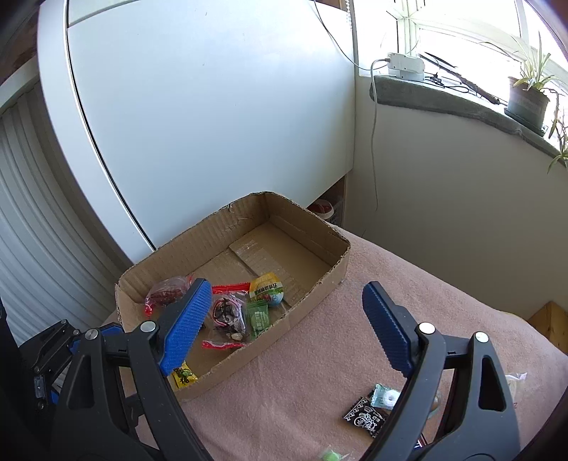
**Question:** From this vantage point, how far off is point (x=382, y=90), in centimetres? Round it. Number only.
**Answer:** 47

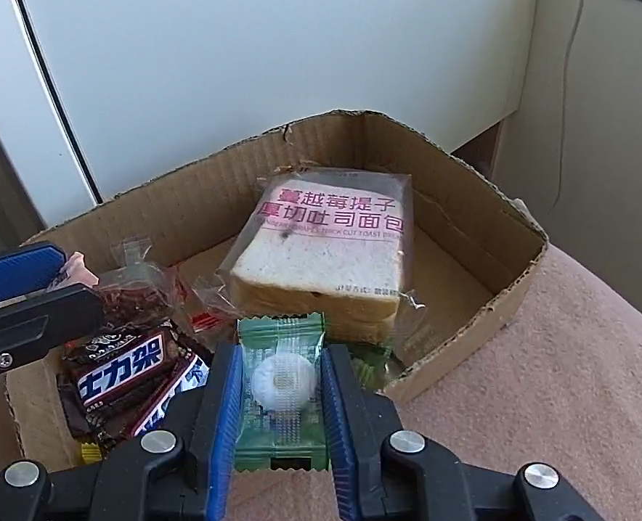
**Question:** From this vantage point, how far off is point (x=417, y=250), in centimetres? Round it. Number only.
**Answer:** 28

